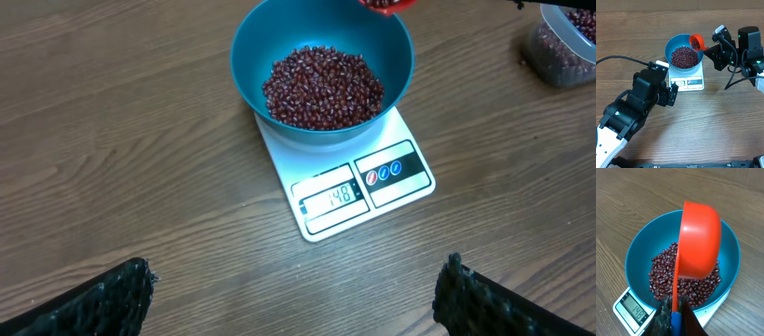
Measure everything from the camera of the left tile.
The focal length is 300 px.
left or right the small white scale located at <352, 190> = right
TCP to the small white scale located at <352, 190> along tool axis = 20 centimetres
